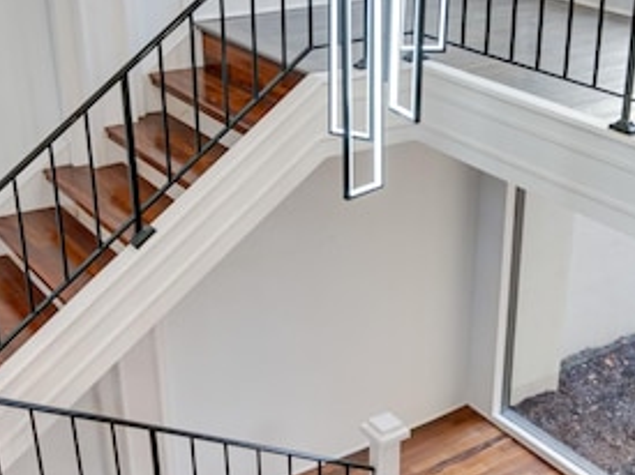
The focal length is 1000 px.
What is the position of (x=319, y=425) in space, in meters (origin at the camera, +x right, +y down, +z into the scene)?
(0.02, 1.19, 6.25)

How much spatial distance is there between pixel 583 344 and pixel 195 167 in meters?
3.93

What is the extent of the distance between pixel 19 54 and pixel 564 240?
140 inches

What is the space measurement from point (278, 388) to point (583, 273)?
2.42 metres

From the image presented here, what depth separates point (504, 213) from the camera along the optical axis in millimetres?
6292

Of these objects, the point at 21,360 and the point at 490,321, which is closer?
the point at 21,360

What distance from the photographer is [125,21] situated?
15.8 ft

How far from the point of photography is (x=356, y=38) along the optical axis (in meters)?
4.71

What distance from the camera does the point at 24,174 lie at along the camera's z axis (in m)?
5.02

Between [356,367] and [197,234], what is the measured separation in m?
2.38

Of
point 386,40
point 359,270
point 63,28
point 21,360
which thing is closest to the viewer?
point 386,40

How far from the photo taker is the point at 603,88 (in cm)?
382

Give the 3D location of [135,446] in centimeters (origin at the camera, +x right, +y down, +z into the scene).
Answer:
(-94, 109, 523)

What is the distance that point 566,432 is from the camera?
258 inches

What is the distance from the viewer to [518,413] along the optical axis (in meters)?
6.73

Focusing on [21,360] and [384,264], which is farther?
[384,264]

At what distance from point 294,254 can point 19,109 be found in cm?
168

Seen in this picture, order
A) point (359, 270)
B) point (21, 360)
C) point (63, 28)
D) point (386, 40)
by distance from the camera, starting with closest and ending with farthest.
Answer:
point (386, 40) → point (21, 360) → point (63, 28) → point (359, 270)

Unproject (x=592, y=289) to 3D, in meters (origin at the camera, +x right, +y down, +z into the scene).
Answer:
(1.98, 0.37, 7.07)

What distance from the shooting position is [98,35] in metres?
4.78

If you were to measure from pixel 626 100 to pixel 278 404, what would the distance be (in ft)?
10.9

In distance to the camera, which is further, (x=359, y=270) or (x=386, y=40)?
(x=359, y=270)

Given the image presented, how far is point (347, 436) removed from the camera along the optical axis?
21.1ft
